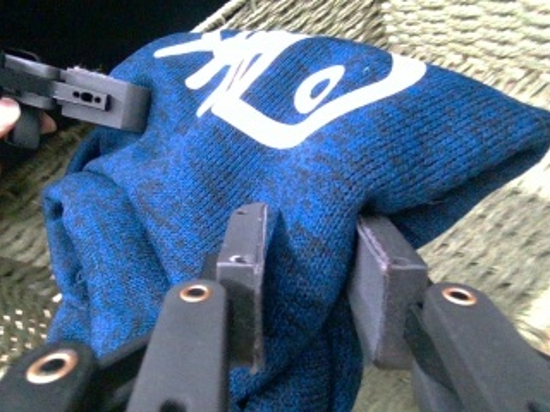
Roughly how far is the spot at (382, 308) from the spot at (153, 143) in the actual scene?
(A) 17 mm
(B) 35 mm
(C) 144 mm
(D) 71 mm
(C) 144 mm
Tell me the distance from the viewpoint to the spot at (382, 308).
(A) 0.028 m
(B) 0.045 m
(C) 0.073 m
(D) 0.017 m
(C) 0.073 m
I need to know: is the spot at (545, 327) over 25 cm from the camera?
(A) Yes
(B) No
(B) No
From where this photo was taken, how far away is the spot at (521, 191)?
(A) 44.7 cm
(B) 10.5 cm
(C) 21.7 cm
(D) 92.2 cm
(C) 21.7 cm
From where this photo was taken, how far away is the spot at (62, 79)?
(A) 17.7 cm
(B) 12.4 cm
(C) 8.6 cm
(A) 17.7 cm
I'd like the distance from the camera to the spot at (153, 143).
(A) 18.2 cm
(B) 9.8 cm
(A) 18.2 cm
